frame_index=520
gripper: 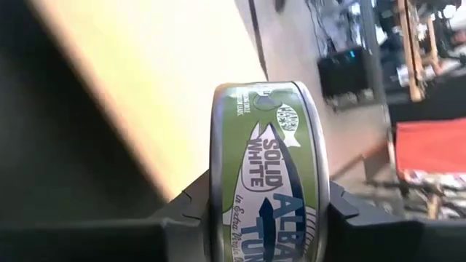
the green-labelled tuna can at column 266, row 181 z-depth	0.07 m.
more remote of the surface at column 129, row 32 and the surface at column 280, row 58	The surface at column 280, row 58.
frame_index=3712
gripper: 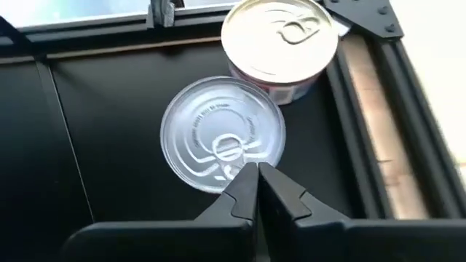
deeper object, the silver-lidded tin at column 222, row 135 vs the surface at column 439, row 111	The surface at column 439, row 111.
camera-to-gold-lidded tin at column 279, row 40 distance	0.17 m.
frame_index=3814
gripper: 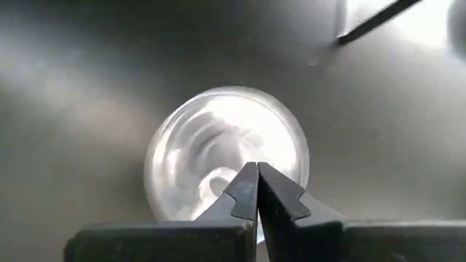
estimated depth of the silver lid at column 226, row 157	0.13 m.
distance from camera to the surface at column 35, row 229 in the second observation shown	0.18 m.
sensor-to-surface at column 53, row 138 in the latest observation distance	0.14 m.
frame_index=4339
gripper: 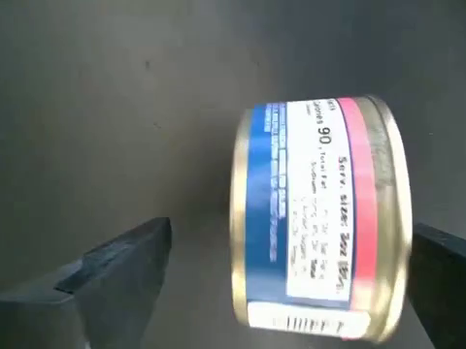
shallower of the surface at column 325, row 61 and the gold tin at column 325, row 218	The gold tin at column 325, row 218.
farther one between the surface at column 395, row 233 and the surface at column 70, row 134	The surface at column 70, row 134.
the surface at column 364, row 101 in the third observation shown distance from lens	0.18 m.
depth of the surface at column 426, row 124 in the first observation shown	3.53 m.
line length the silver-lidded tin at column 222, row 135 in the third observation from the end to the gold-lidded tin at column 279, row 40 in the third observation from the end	0.08 m.
